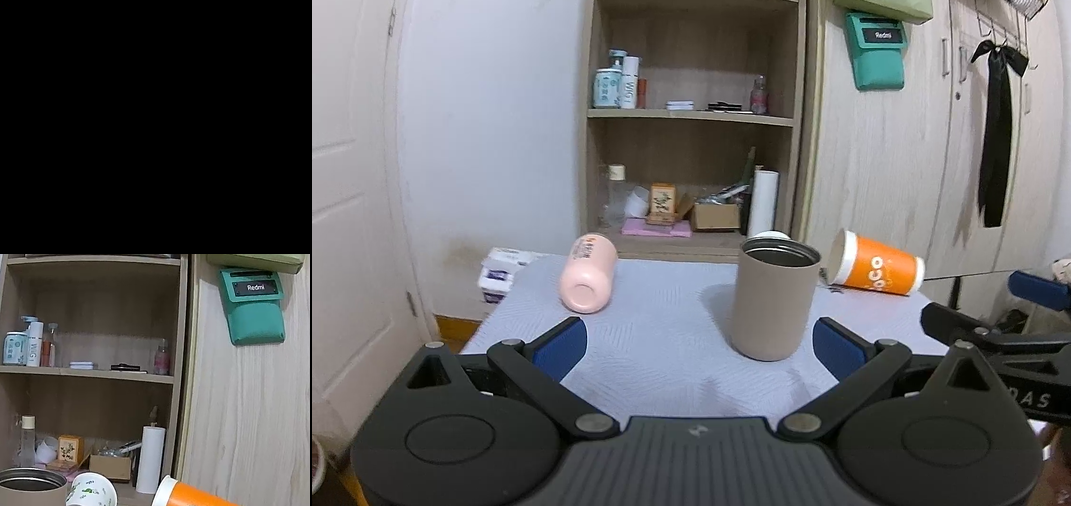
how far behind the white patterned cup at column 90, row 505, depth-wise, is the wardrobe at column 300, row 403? 34.1 centimeters
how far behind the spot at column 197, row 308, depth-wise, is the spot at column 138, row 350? 33.3 centimeters
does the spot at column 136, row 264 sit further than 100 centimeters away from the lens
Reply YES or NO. NO
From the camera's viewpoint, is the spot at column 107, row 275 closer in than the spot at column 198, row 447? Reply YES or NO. NO
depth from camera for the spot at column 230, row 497 71.1 centimeters
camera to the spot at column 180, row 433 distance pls 76.1 centimeters
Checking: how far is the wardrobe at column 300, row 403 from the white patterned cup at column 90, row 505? 56.1 centimeters
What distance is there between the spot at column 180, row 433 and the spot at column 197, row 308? 29.5 centimeters
